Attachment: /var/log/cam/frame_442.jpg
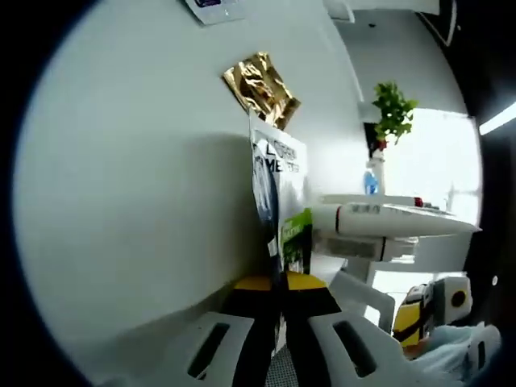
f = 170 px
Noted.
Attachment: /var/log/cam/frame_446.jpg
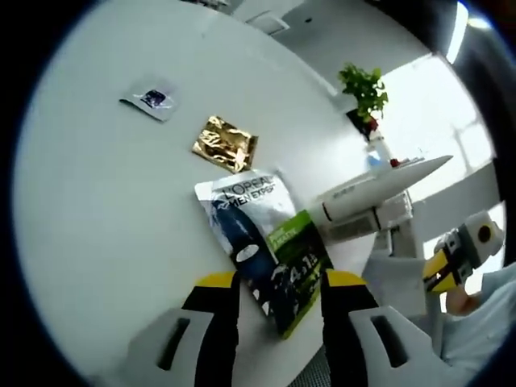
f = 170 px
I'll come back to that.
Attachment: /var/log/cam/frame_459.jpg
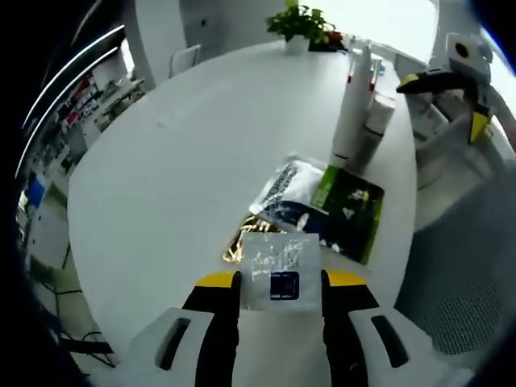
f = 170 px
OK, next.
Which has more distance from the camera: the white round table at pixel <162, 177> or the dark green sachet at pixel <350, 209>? the white round table
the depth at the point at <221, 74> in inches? 20.6 inches
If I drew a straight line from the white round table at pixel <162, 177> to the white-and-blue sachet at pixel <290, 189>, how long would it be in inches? 8.7 inches
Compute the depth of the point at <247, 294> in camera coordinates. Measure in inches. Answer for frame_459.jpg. 4.7 inches
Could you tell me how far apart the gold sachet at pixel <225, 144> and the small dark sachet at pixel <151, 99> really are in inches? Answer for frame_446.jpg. 3.8 inches
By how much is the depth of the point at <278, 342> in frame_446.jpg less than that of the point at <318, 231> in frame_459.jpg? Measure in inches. 3.0 inches
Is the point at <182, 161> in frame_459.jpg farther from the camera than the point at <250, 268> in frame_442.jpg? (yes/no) yes
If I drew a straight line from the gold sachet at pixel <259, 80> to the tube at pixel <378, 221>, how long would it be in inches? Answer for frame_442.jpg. 5.9 inches
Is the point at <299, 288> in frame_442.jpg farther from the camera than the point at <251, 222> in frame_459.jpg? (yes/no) no
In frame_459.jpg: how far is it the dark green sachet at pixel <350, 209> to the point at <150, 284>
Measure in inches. 11.0 inches
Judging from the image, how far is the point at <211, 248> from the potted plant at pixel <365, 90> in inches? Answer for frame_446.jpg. 40.8 inches
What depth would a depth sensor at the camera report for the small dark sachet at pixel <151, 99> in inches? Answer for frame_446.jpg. 4.5 inches
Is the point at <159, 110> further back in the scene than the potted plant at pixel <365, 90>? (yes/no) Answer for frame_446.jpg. no
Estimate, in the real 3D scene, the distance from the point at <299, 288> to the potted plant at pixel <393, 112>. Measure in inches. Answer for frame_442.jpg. 39.9 inches
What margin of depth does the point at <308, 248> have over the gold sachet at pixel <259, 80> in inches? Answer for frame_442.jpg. 2.8 inches
